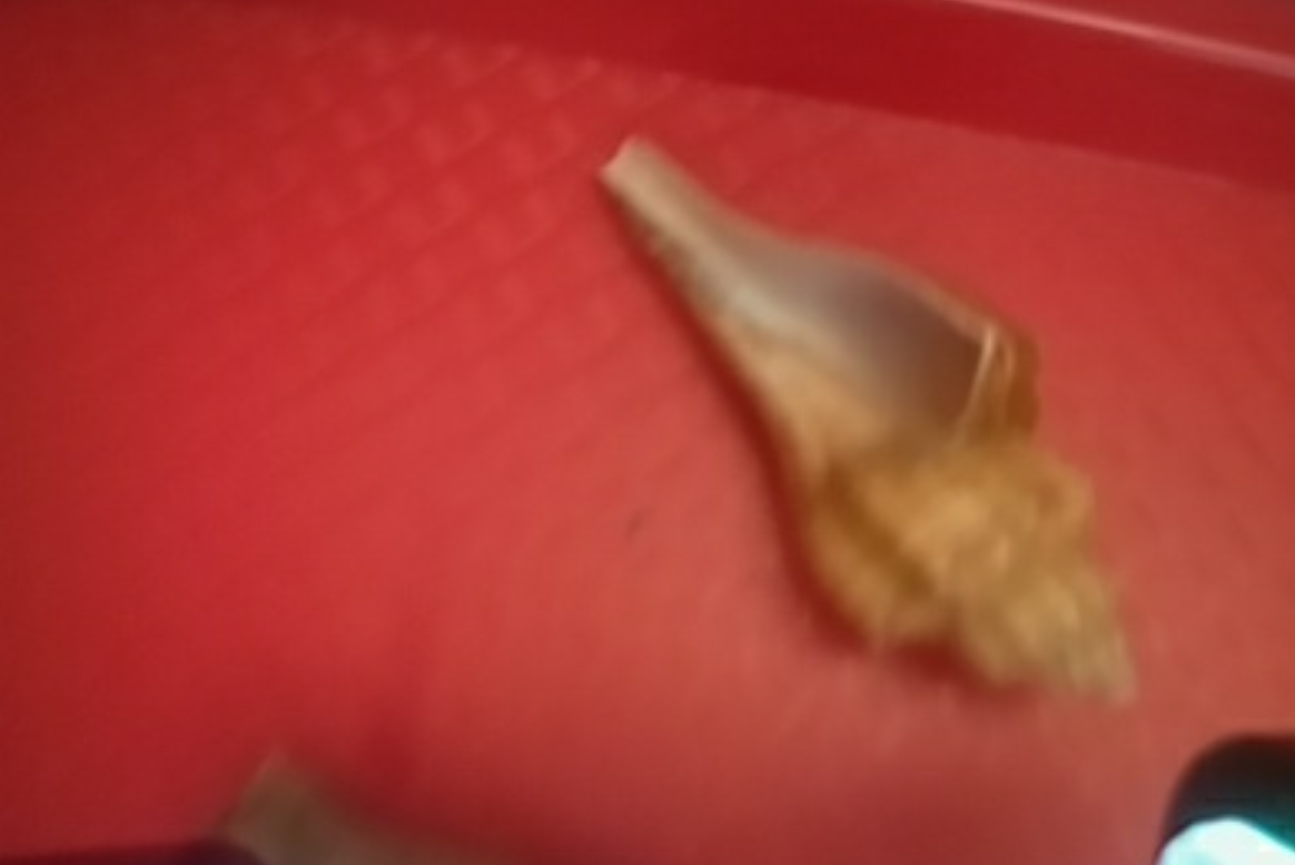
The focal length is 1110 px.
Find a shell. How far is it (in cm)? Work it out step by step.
Position in the image: (889, 435)
Edges: (778, 471), (1023, 341)
Size in the image = sqrt((1023 - 778)^2 + (471 - 341)^2) = 277 px
Real size ≈ 2.9 cm
Distance = focal length * real size / size in the image = 1110 * 2.9 / 277 = 11.6 cm
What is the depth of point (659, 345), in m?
0.138
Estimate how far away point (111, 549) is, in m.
0.132
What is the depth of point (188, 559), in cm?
13.2
